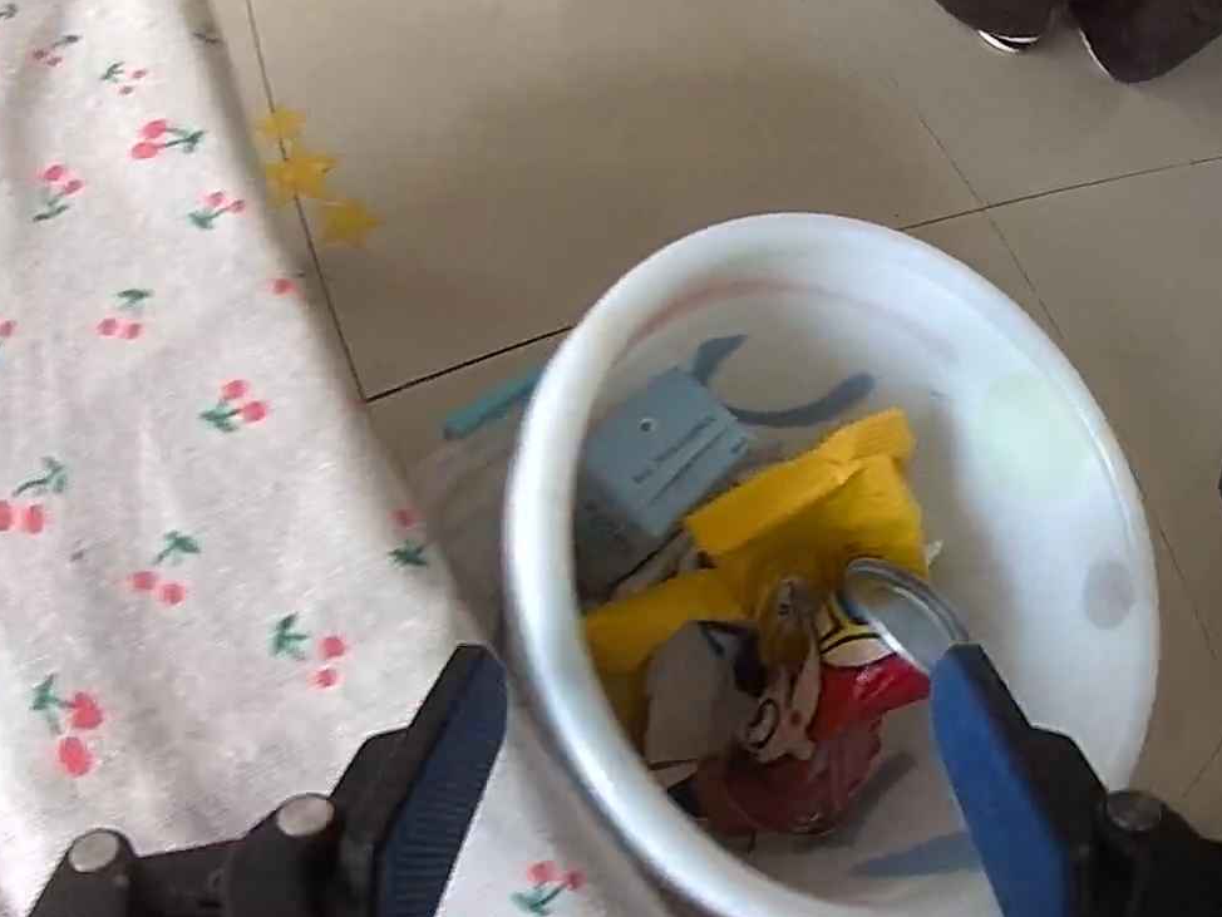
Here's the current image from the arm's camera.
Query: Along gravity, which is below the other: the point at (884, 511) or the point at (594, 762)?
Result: the point at (884, 511)
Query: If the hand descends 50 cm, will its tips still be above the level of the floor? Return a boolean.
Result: false
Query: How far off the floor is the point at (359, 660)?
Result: approximately 31.1 cm
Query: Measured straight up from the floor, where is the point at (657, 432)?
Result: approximately 24.6 cm
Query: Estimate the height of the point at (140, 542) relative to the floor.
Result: approximately 31.3 cm
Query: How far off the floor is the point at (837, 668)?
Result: approximately 25.9 cm
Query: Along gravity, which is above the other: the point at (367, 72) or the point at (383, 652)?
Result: the point at (383, 652)
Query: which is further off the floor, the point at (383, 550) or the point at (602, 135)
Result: the point at (383, 550)
